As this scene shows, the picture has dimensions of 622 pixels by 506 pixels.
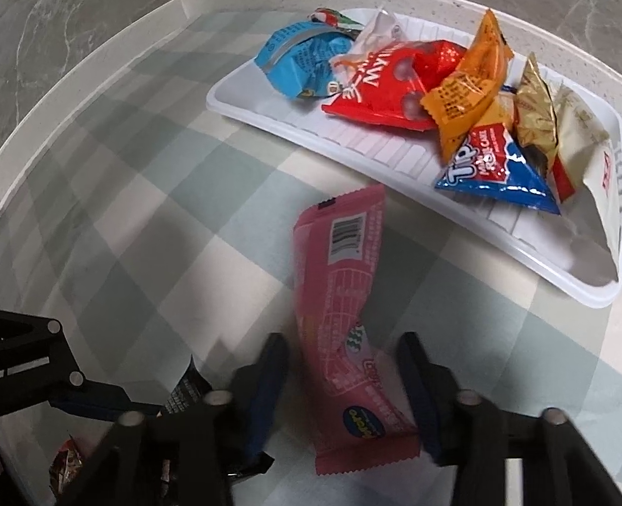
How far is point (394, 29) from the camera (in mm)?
179

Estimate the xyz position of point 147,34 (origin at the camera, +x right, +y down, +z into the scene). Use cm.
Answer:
(-29.2, -37.1, 36.3)

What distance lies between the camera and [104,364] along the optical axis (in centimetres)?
14.4

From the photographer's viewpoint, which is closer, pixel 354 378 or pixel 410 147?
pixel 354 378

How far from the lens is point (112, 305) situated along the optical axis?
16.0 centimetres

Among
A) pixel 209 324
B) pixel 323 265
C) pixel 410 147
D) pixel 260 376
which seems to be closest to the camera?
pixel 260 376

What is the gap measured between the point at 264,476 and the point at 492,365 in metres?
0.114

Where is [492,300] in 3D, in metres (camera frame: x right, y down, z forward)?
(0.085, 0.022, 0.124)

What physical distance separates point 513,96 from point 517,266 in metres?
0.103

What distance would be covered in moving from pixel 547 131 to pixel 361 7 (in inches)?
9.68

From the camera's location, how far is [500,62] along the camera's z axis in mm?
127

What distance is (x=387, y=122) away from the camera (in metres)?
0.158

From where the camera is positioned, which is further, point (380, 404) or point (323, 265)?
point (323, 265)

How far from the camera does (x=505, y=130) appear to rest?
114 millimetres

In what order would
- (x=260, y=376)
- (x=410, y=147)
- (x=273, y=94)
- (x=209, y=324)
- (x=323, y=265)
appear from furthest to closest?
(x=273, y=94)
(x=410, y=147)
(x=209, y=324)
(x=323, y=265)
(x=260, y=376)

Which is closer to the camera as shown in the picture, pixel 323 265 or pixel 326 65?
pixel 323 265

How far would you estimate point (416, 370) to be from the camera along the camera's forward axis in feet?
0.291

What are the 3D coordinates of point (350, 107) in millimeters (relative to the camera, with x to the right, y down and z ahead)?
(22, -88, 166)

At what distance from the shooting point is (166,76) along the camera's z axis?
286 mm

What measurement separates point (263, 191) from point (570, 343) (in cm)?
18.8

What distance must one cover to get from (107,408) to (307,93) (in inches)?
8.39

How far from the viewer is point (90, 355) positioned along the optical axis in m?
0.148

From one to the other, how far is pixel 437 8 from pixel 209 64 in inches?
9.42
